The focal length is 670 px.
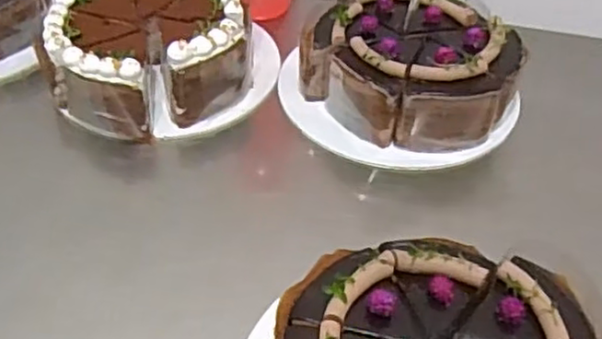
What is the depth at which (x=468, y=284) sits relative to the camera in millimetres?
388

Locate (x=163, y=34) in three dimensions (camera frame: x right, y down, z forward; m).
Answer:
(-0.119, -0.117, 0.578)

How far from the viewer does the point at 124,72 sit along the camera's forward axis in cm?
52.4

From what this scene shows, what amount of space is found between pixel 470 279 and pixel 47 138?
397mm

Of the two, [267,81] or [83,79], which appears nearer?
[83,79]

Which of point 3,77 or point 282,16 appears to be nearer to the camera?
point 3,77

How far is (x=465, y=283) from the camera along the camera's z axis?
0.388 metres

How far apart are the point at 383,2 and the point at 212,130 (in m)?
0.190

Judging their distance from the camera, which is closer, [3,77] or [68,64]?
[68,64]

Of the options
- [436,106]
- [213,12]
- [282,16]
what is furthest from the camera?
[282,16]

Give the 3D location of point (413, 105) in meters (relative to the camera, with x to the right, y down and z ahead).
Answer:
(0.087, -0.050, 0.524)

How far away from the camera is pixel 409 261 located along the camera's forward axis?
389 mm

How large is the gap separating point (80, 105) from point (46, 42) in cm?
5.9

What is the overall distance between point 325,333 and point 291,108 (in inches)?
10.74

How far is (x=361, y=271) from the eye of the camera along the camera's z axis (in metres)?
0.384

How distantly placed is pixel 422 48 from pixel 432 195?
0.122 m

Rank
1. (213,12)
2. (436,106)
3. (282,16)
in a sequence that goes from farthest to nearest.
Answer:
(282,16) > (213,12) > (436,106)

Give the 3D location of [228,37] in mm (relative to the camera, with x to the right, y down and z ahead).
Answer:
(-61, -111, 564)

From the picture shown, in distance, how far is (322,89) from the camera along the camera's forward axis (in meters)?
0.588

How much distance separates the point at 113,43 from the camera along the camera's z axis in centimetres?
56.4

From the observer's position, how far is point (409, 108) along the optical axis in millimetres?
525

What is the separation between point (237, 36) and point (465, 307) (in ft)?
1.000

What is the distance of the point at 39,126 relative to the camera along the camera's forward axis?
2.014ft
